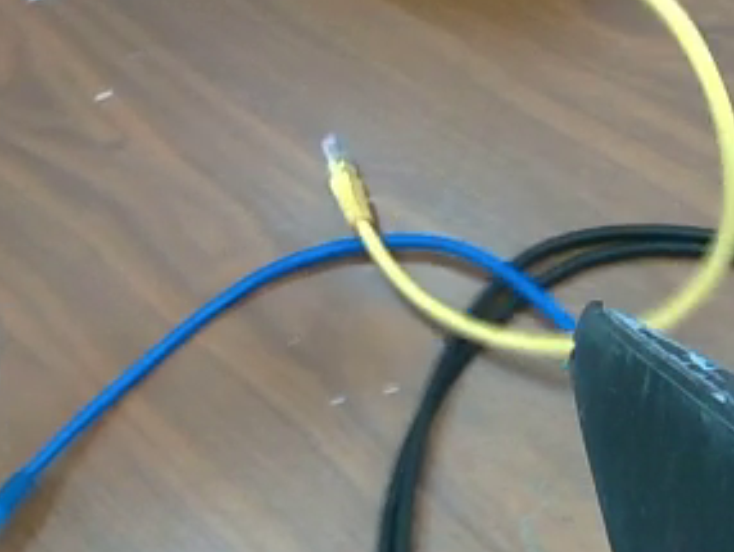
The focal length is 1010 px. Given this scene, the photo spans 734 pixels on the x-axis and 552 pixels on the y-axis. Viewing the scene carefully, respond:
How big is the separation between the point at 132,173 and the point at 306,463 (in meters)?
0.166

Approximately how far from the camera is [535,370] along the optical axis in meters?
0.398

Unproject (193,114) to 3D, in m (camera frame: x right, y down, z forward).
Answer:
(-0.084, -0.078, 0.479)

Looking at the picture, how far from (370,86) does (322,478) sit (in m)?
0.178

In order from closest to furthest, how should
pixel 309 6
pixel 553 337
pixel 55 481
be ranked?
1. pixel 553 337
2. pixel 55 481
3. pixel 309 6

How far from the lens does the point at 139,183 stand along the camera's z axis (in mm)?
471

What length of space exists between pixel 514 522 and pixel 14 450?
0.706ft

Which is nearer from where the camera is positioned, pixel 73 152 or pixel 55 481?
pixel 55 481

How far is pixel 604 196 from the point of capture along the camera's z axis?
0.417 m

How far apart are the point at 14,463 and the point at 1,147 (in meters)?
0.164

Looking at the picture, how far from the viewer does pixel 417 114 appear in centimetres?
45.1

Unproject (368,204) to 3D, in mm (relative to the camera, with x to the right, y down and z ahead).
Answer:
(0, -31, 438)

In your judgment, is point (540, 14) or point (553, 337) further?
point (540, 14)

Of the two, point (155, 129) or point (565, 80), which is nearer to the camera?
point (565, 80)

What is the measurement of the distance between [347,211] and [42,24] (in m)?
0.215

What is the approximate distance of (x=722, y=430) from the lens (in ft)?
0.336

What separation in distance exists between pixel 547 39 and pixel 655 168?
0.078m

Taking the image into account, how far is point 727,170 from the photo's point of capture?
1.318 feet

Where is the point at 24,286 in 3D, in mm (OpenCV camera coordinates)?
(-161, 5, 465)

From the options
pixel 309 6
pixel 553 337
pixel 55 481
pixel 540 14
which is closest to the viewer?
pixel 553 337

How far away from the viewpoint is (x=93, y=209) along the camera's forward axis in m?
0.472

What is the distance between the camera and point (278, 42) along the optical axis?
1.581 feet

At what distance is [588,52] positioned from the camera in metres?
0.442
